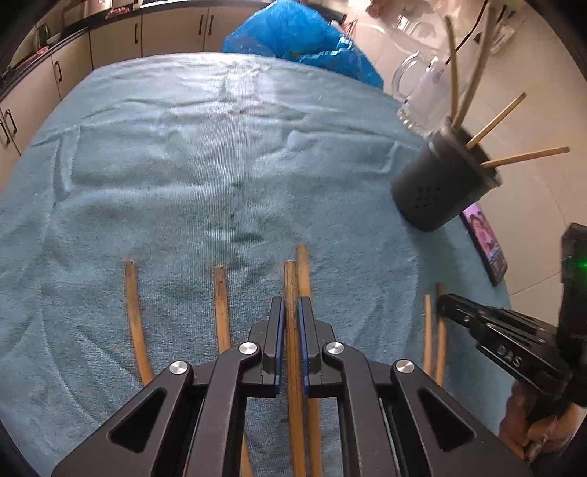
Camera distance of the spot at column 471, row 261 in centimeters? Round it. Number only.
23
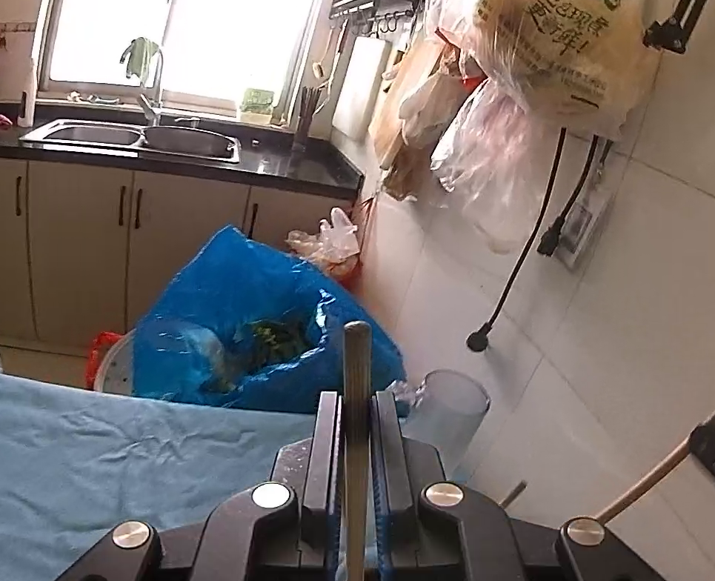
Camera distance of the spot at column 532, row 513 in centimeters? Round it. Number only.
57
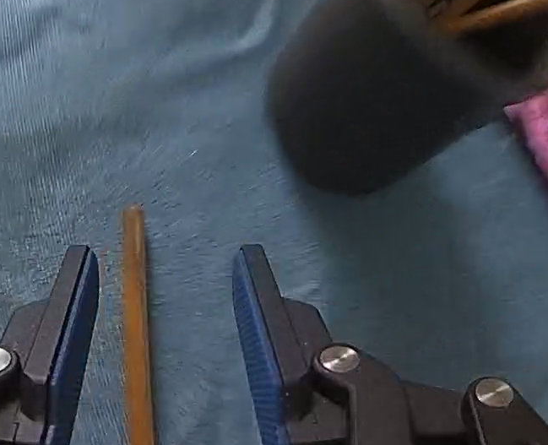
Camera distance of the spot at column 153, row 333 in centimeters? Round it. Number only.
18
